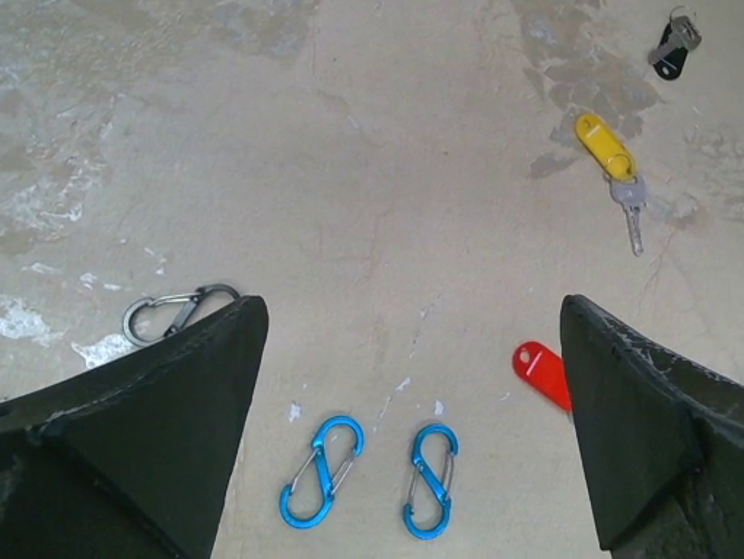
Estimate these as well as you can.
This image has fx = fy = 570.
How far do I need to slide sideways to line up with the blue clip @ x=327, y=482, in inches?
1.8 in left
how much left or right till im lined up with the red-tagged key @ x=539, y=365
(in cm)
6.0 cm right
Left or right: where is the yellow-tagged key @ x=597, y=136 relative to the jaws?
Right
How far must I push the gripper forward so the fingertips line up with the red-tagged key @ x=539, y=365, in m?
0.064 m
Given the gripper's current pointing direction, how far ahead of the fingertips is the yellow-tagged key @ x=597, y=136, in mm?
190 mm
